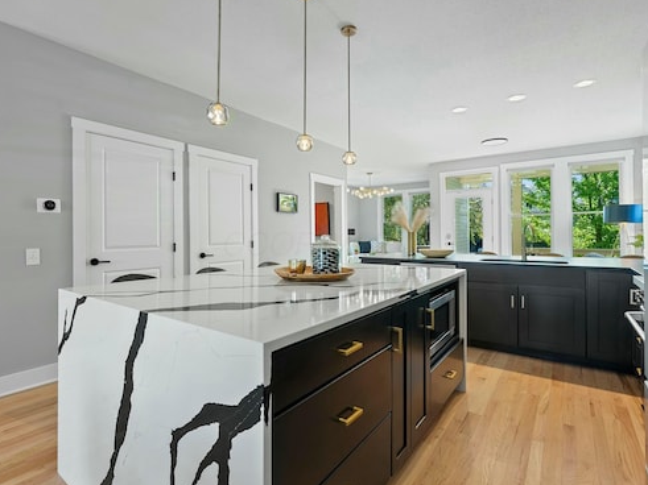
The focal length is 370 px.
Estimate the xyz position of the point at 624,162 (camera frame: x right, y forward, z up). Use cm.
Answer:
(484, 622, 129)

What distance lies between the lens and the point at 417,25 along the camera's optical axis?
2725 mm

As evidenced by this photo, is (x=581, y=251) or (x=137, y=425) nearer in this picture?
(x=137, y=425)

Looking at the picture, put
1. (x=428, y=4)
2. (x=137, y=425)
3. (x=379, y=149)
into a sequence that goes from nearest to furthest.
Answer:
(x=137, y=425), (x=428, y=4), (x=379, y=149)

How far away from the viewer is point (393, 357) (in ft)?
5.15

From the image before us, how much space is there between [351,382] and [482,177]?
7.13 m

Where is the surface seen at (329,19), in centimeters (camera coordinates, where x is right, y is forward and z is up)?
(3, 261, 157)

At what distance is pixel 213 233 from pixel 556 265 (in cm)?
335

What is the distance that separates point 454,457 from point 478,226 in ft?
20.7

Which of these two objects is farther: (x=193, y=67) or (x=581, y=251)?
(x=581, y=251)

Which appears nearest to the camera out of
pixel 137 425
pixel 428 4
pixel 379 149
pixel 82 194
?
pixel 137 425

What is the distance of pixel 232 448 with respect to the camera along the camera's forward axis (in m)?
0.91

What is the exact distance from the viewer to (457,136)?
226 inches

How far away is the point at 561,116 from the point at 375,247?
589 cm

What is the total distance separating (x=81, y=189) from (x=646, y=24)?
14.5ft

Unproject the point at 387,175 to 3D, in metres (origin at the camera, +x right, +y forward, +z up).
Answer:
(1.61, 9.67, 1.72)

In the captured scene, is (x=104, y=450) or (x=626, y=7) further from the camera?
(x=626, y=7)

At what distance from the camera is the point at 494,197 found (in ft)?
23.7

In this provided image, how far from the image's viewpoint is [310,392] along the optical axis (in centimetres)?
105

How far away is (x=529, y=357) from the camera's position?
351 cm

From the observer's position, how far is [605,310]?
10.3ft

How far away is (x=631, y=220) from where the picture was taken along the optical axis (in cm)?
381

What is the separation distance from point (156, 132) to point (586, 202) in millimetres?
6897
